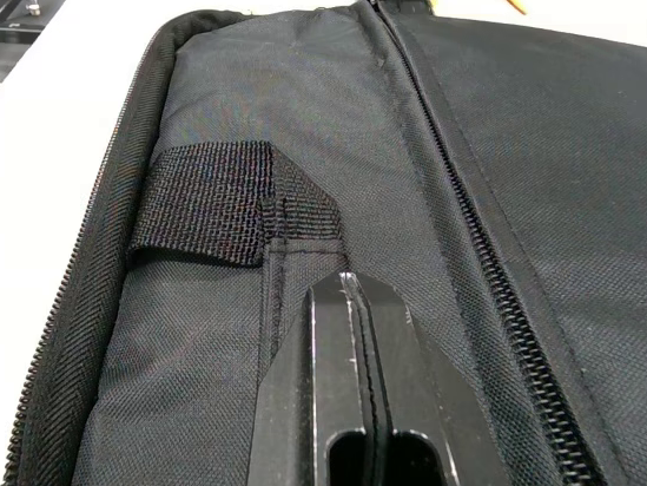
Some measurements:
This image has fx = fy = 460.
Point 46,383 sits 8.2 centimeters from the camera.
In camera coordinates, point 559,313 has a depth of 9.0 centimeters.
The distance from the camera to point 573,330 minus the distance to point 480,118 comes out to -5.0 centimeters.
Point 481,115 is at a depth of 13.9 centimeters.
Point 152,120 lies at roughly 13.5 centimeters from the camera.
